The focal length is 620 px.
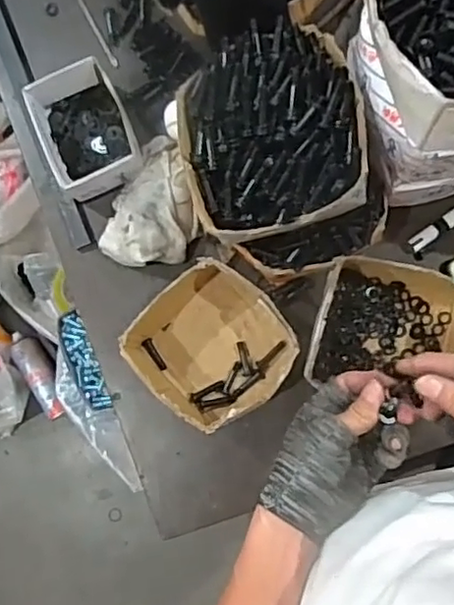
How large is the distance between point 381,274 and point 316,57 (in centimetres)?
23.5

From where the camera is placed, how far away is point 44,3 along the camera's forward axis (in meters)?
0.730

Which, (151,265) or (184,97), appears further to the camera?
(151,265)

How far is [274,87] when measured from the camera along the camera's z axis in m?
0.524

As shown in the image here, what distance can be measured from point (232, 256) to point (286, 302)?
7.7cm

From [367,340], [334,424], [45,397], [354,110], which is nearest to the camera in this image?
[334,424]

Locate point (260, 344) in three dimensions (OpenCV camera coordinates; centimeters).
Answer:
(3.7, 4.7, 67.3)

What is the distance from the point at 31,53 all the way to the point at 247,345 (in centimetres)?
41.7

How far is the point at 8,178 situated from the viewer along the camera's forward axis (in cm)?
89.7

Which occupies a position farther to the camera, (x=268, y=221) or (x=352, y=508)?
(x=268, y=221)

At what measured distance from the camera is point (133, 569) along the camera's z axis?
129.4 centimetres

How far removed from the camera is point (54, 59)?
0.725 m

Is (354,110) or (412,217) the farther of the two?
(412,217)

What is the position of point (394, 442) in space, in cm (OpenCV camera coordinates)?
(12.3, 10.4, 45.3)

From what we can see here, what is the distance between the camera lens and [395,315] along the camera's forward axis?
25.87 inches

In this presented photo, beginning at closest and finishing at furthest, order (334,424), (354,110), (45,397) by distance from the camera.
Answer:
(334,424) < (354,110) < (45,397)

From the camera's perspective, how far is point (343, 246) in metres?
0.604

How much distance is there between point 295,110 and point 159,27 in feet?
0.883

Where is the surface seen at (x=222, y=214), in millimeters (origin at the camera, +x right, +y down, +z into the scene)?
(-4, -75, 543)

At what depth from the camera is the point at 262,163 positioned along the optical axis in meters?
0.539

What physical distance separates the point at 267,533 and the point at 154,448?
10.07 inches

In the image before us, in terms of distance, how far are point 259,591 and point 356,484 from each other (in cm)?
11.2

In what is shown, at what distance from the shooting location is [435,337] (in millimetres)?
653
